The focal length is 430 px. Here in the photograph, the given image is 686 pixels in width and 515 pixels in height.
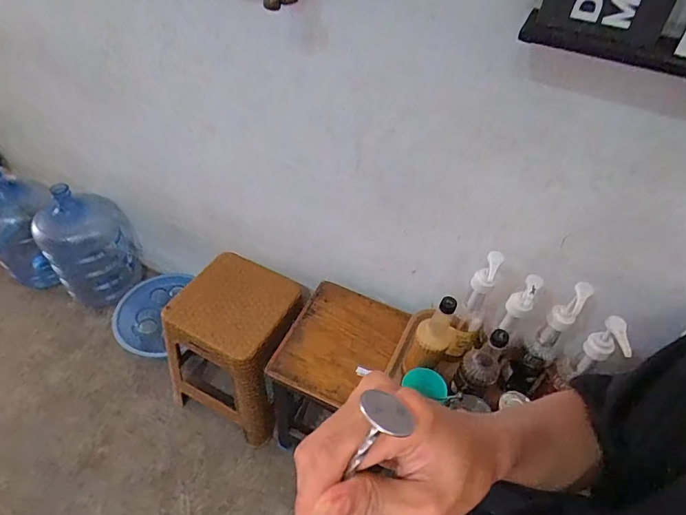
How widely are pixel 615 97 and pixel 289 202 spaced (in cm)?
74.7

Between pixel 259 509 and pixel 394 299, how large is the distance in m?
0.706

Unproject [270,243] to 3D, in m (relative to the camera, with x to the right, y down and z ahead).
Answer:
(-0.212, -0.041, 1.257)

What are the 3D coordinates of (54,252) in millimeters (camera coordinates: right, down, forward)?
(-900, -16, 1341)

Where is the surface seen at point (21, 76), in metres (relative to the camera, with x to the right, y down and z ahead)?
(-0.869, -0.490, 1.162)

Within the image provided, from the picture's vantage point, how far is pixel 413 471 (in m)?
0.208

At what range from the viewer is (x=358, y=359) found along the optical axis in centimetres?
101.9

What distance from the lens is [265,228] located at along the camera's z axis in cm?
123.8

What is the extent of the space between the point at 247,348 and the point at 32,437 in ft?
2.511

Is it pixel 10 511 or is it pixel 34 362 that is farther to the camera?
pixel 34 362

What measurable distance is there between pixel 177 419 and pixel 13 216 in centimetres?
83.4

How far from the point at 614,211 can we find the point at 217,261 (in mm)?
925

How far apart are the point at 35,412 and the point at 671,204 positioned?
1.669 m

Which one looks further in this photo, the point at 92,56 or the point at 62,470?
the point at 62,470

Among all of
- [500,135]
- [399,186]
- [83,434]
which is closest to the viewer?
[500,135]

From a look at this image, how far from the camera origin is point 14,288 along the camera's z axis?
5.111ft

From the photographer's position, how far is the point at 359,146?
905 mm

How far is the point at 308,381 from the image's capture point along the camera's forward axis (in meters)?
0.962

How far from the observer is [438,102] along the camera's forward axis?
74.3 cm

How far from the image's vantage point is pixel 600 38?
0.520 metres

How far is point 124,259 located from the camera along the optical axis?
4.866ft

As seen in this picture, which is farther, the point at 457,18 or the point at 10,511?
the point at 10,511

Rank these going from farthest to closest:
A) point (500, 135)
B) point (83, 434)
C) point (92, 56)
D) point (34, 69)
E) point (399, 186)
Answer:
point (83, 434), point (34, 69), point (92, 56), point (399, 186), point (500, 135)
